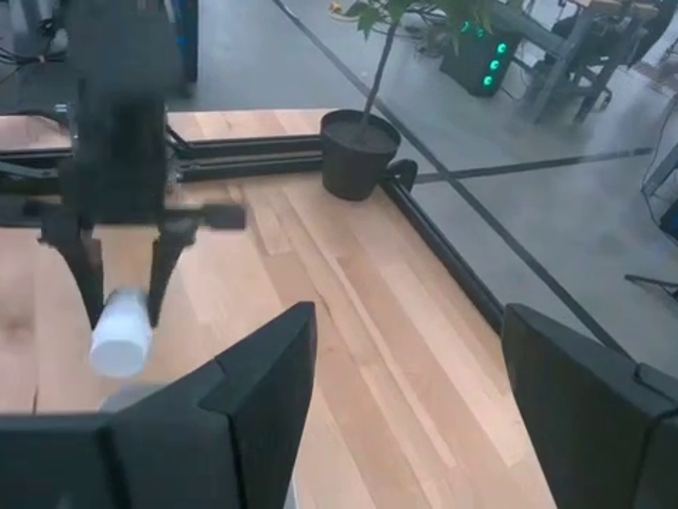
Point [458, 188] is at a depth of 236.5 centimeters.
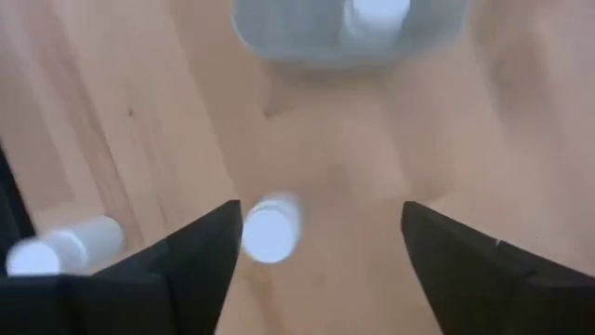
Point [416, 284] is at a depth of 26.1 centimeters.
